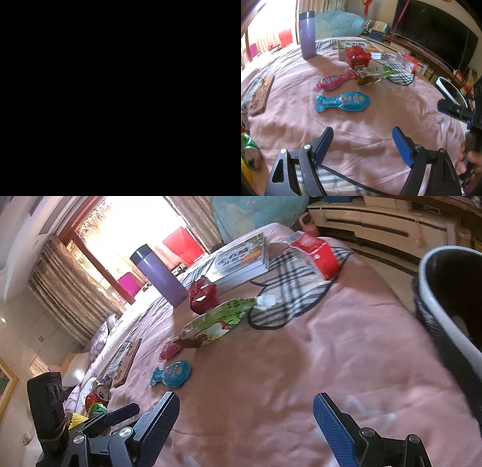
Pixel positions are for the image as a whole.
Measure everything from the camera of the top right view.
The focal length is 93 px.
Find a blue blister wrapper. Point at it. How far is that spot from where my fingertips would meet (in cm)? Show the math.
Where the fingertips would meet: pixel (362, 127), depth ≈ 13.1 cm
Blue blister wrapper: pixel (342, 102), depth ≈ 17.1 cm
Forward = object depth - fingertip depth = 17.1 - 13.1 = 4.0 cm
Right of the fingertips ≈ -3.8 cm
Down from the fingertips ≈ -3.8 cm
Total distance = sqrt(forward^2 + right^2 + down^2) = sqrt(4.0^2 + (-3.8)^2 + (-3.8)^2) = 6.7 cm
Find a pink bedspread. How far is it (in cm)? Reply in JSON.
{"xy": [376, 120], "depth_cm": 16.9}
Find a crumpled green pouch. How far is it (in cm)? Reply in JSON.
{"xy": [374, 75], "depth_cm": 19.8}
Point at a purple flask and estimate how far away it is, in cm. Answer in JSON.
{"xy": [308, 36], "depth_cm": 22.6}
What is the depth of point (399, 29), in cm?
97.8
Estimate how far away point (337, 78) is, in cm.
20.9
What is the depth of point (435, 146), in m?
0.139
